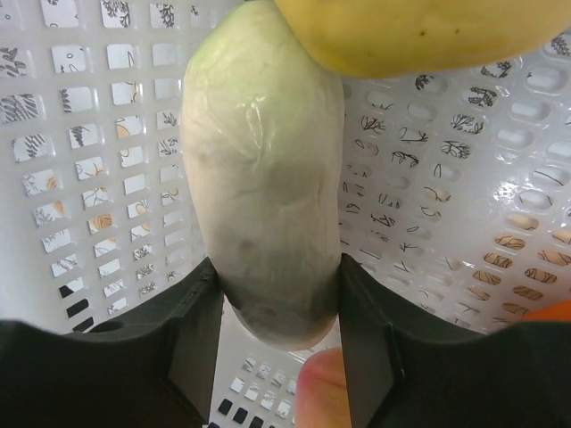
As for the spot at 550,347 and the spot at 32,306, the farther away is the spot at 32,306.
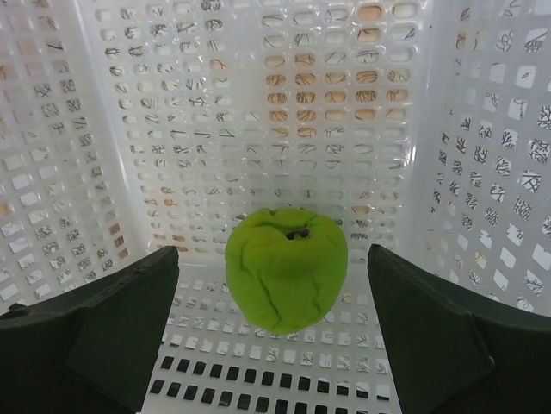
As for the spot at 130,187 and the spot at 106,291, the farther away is the spot at 130,187.
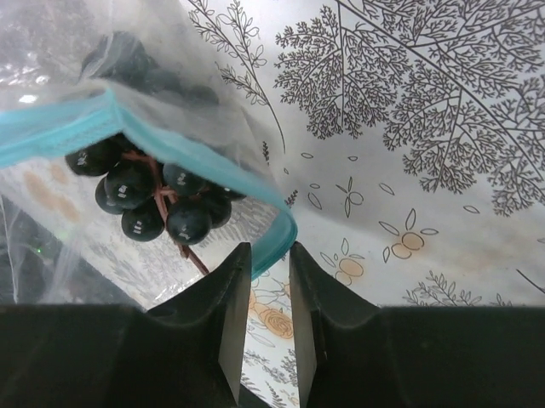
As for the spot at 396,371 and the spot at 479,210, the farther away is the spot at 479,210.
